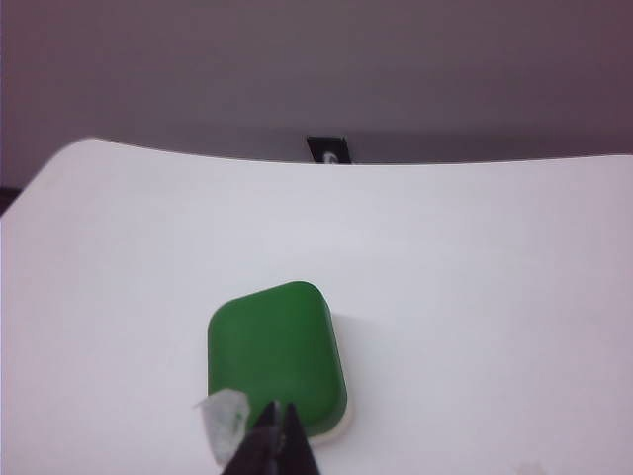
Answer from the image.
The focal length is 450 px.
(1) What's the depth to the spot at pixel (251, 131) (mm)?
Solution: Roughly 935 mm from the viewpoint.
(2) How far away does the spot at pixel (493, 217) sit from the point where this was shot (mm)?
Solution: 377 mm, roughly.
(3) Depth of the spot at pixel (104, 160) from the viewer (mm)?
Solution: Its depth is about 575 mm.
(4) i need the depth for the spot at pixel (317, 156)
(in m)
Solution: Approximately 0.938 m.
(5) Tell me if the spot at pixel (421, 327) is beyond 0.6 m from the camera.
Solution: no
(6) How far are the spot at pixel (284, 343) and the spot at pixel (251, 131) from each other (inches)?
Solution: Approximately 28.2 in.
